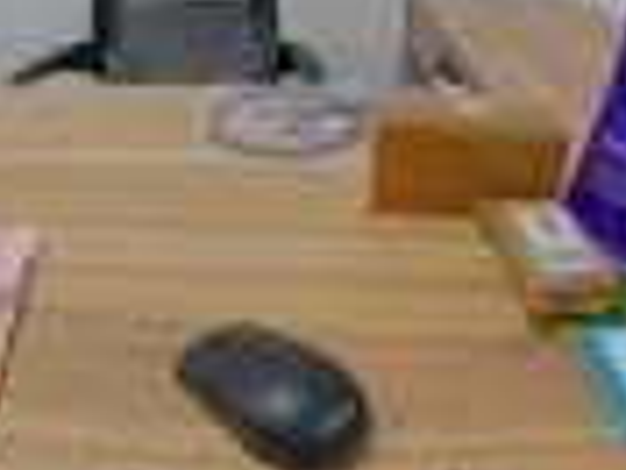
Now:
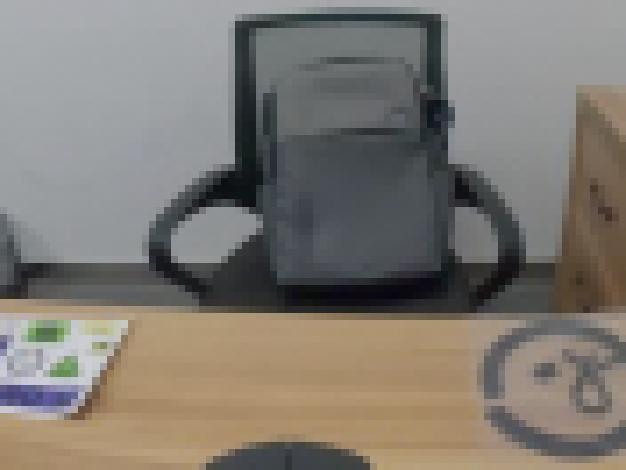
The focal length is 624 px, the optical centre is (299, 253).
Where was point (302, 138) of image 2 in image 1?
[143, 8]
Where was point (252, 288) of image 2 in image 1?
hidden
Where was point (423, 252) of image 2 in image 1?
hidden
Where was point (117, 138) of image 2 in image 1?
[2, 35]
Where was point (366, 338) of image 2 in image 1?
[128, 96]
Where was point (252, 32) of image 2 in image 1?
out of view
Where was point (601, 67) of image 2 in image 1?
out of view
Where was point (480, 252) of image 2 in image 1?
hidden
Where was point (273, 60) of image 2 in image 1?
out of view
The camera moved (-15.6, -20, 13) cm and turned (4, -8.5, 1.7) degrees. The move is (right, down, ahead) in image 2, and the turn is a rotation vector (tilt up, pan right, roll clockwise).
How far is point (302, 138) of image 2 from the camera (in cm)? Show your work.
Same point in image 1: (143, 8)
Lens distortion: too large to triangulate
Estimated depth ~ 110.7 cm
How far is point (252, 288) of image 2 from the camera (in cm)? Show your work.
Same point in image 1: hidden, so can't triangulate
Estimated depth ~ 115.7 cm
